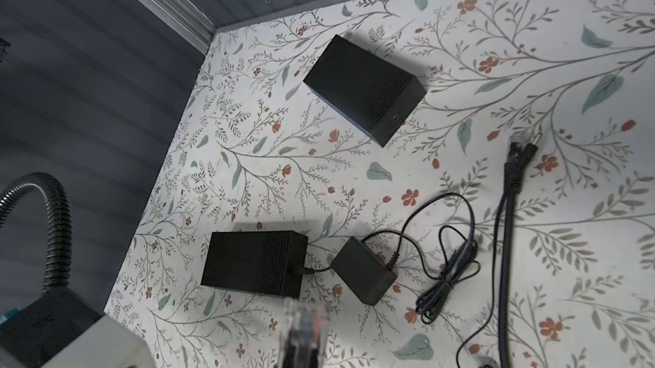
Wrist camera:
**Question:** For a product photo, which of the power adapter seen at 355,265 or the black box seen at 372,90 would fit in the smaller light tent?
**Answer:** the power adapter

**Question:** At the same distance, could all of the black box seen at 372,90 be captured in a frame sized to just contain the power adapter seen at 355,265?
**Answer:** no

